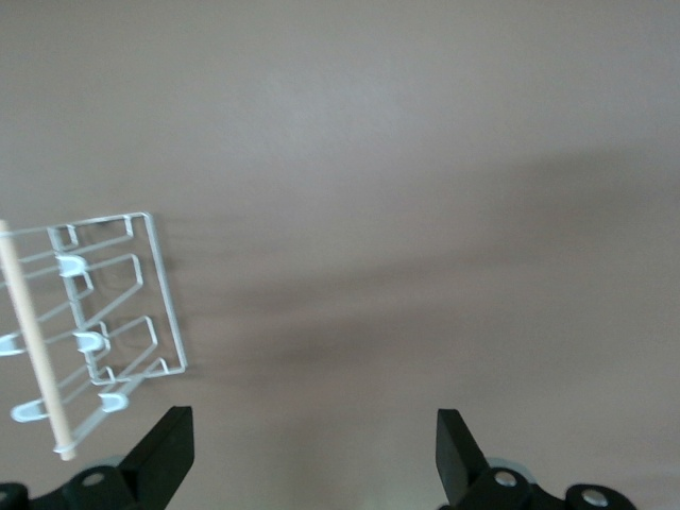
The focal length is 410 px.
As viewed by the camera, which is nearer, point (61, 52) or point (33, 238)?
point (61, 52)

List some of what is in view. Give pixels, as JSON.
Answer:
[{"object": "rack", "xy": [105, 318]}]

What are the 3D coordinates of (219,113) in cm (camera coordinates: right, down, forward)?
(-15.8, -18.7, 52.3)

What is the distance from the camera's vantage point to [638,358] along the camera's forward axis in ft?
1.967

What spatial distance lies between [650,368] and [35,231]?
89.2 centimetres

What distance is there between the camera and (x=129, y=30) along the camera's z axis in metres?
0.503

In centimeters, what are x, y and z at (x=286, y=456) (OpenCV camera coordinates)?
(-8.6, 29.8, 62.0)

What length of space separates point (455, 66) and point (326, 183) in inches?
8.63

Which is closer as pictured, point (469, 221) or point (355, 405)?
point (469, 221)

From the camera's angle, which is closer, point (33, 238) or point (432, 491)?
point (33, 238)

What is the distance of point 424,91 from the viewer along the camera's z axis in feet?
1.716

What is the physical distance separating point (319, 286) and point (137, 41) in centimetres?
38.4

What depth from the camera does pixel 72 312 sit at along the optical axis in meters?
0.569

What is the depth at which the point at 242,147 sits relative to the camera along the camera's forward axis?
532 millimetres

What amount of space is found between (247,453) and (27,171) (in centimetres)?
49.5

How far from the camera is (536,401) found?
2.000 feet

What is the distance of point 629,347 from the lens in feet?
1.956

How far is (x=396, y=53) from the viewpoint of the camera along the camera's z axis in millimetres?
514
